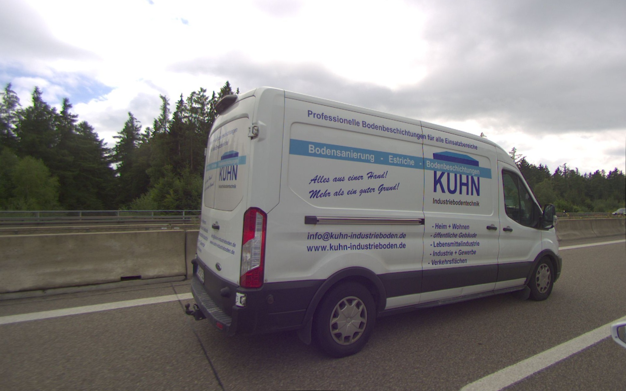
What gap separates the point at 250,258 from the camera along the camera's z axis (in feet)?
8.43

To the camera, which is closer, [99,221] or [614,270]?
[99,221]

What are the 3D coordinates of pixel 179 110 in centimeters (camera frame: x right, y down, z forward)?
(-98, -61, 231)

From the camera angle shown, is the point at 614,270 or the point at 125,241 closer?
the point at 125,241

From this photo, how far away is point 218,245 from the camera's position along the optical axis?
95.9 inches

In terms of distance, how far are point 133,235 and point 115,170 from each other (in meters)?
0.43

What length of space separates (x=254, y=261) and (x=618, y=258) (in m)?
10.5

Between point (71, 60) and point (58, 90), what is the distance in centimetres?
21

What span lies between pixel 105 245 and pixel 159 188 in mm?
473

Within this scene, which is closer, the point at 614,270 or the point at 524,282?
the point at 524,282

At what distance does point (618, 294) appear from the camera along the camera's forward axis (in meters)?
5.29

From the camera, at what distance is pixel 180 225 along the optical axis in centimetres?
230

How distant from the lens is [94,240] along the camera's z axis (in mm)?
2029

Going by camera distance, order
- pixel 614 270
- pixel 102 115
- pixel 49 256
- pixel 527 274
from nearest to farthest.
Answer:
1. pixel 49 256
2. pixel 102 115
3. pixel 527 274
4. pixel 614 270

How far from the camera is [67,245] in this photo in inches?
77.4

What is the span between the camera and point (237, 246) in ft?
8.27

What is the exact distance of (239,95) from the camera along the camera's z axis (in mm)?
2579

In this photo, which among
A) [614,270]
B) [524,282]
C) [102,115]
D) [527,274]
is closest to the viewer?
[102,115]

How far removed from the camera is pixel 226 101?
2495 millimetres

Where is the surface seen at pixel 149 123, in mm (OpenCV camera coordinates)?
(-1142, -495, 2214)

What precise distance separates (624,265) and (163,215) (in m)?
10.2

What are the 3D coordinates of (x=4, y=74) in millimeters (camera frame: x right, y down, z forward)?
(-1793, -684, 1853)

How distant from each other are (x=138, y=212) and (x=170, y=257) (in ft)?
1.19
